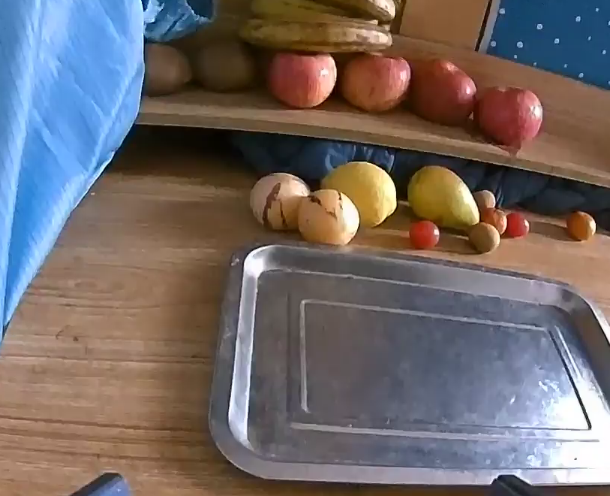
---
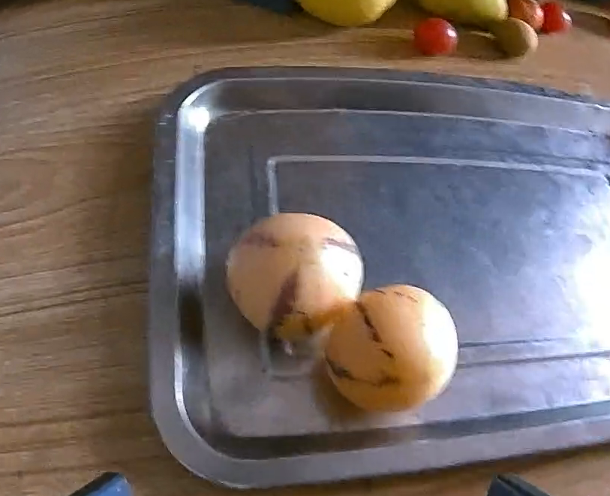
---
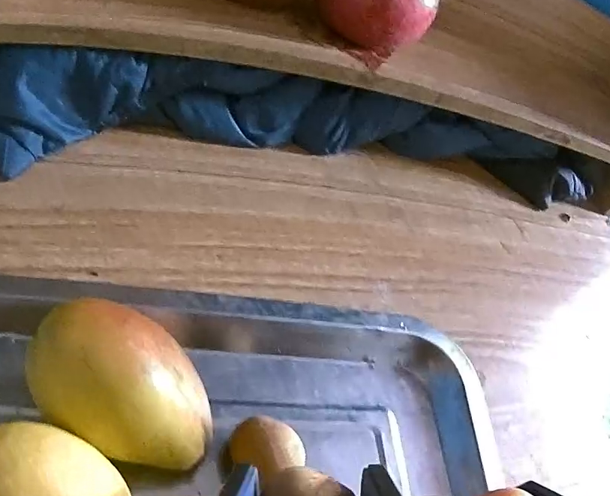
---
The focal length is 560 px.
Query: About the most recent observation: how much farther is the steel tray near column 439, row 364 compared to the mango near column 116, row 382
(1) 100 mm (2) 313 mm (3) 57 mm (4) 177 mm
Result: (1)
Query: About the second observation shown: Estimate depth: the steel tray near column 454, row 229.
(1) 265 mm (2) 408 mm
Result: (1)
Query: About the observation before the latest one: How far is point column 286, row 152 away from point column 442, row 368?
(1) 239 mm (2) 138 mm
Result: (2)
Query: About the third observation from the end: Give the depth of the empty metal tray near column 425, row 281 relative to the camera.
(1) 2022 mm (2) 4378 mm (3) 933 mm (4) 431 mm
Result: (4)
